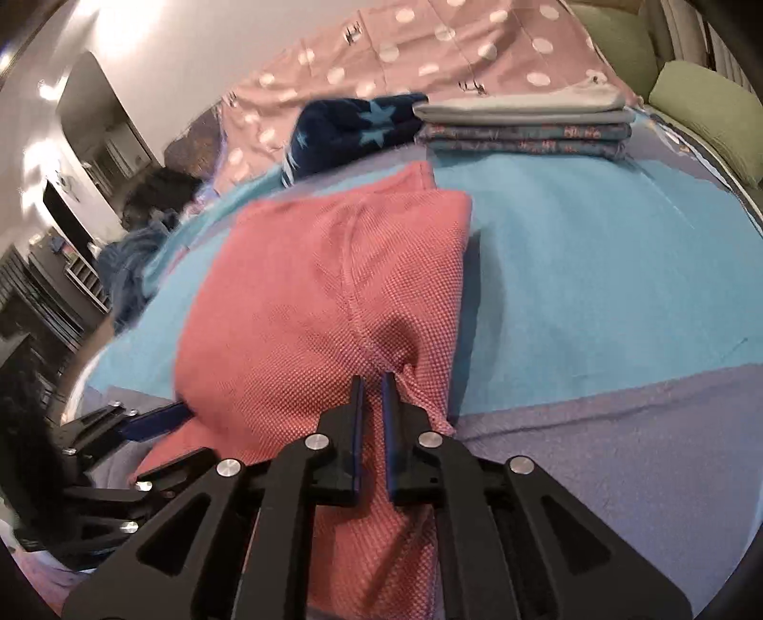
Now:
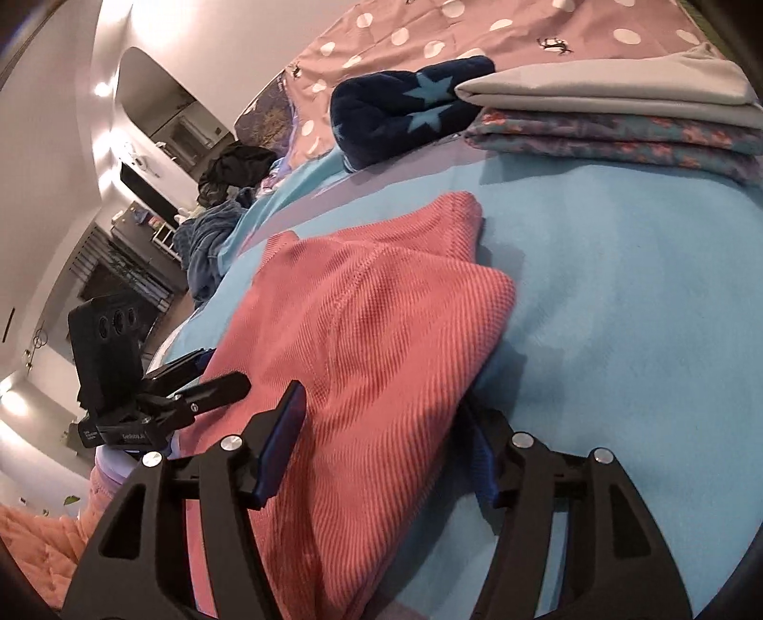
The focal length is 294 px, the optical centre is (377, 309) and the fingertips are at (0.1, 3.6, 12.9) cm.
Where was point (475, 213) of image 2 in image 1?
[433, 173]
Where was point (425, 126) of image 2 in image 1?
[372, 141]
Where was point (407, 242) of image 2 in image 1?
[387, 192]
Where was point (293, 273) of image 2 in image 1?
[287, 219]
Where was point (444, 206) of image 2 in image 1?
[414, 167]
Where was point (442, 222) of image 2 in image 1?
[414, 176]
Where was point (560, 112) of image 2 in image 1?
[480, 125]
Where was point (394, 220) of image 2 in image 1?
[372, 184]
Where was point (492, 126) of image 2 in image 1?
[436, 133]
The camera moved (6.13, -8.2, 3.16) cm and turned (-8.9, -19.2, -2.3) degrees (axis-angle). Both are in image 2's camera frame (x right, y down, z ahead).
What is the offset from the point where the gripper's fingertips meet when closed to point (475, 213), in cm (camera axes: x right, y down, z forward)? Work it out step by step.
In image 1: (433, 173)
Lens distortion: too large to triangulate
Estimated depth ≈ 13.7 cm
Right of the camera ≈ 4.9 cm
Down from the camera ≈ -4.8 cm
From the fingertips = (right, down, depth) - fingertips = (4.9, -4.8, 13.7) - (0.1, 3.6, 12.9) = (4.8, -8.4, 0.8) cm
Between the fingers? no
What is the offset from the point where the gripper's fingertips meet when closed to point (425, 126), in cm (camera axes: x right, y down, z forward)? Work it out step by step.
In image 1: (372, 141)
Lens distortion: too large to triangulate
Estimated depth ≈ 25.8 cm
Right of the camera ≈ 4.9 cm
Down from the camera ≈ -18.9 cm
From the fingertips = (right, down, depth) - fingertips = (4.9, -18.9, 25.8) - (0.1, 3.6, 12.9) = (4.8, -22.5, 12.9) cm
Between the fingers? no
